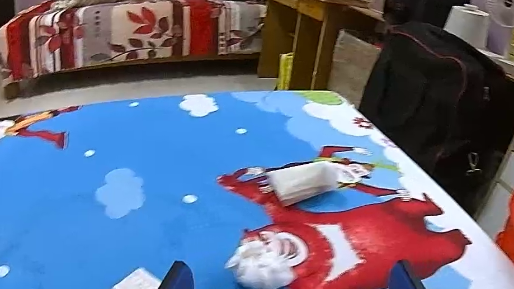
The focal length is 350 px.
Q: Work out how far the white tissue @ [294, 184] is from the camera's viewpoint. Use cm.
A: Approximately 35.4 cm.
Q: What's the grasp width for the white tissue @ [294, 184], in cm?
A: 3.6 cm, roughly.
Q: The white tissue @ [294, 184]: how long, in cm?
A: It comes to about 7.0 cm.
